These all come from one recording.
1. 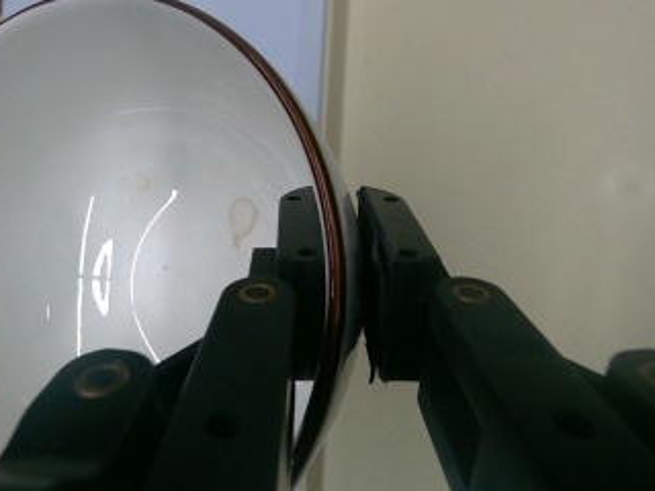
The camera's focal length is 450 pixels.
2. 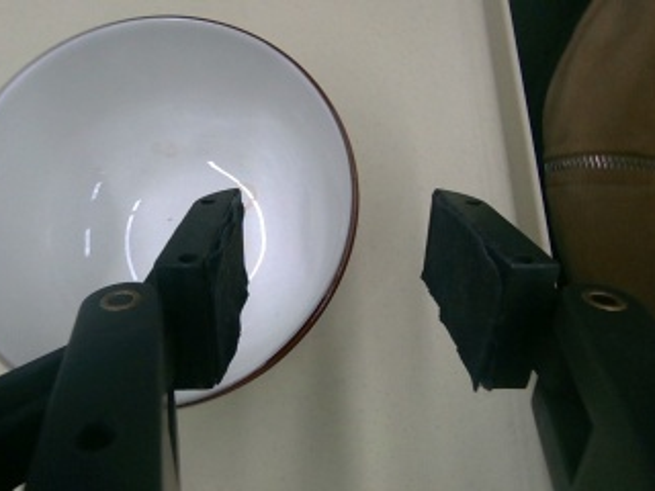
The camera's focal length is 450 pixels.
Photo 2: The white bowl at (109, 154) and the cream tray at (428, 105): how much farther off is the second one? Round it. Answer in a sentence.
Measured from the camera, the cream tray at (428, 105) sits behind the white bowl at (109, 154) by 3 centimeters.

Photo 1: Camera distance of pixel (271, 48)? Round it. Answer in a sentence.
Judging by eye, pixel (271, 48) is 24 centimeters from the camera.

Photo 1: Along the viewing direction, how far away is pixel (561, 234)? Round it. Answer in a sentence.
Pixel (561, 234) lies at roughly 20 centimeters from the camera.

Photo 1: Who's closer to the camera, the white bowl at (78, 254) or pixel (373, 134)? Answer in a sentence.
Measured from the camera, the closer of the white bowl at (78, 254) and pixel (373, 134) is the white bowl at (78, 254).

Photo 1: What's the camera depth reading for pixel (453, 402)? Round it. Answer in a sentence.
The camera sees pixel (453, 402) at a depth of 7 centimeters.

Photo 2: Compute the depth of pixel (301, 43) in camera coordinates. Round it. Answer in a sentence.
The distance from the camera to pixel (301, 43) is 21 centimeters.

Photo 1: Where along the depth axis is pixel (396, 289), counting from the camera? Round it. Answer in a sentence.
From the lens, pixel (396, 289) is about 8 centimeters away.

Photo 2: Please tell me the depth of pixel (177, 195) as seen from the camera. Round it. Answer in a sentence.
Measured from the camera, pixel (177, 195) is 18 centimeters away.

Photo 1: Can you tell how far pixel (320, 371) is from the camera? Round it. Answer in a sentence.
Pixel (320, 371) is at a depth of 8 centimeters.

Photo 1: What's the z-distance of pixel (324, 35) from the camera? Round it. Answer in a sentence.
Measured from the camera, pixel (324, 35) is 23 centimeters away.

